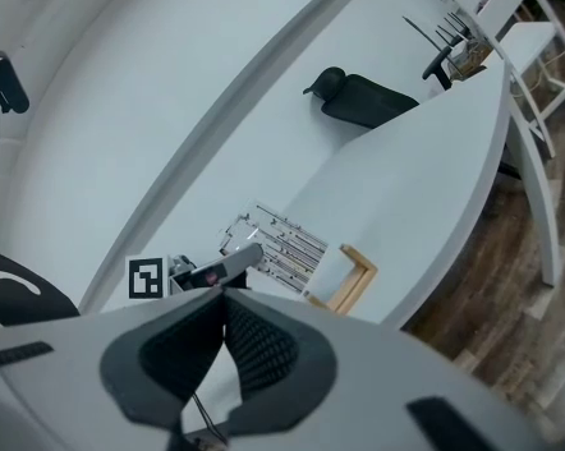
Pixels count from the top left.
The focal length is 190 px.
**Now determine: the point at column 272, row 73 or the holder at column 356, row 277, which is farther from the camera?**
The point at column 272, row 73.

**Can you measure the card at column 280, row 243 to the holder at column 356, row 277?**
123 mm.

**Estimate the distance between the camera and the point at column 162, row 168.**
887 mm.

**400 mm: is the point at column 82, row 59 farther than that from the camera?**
Yes.

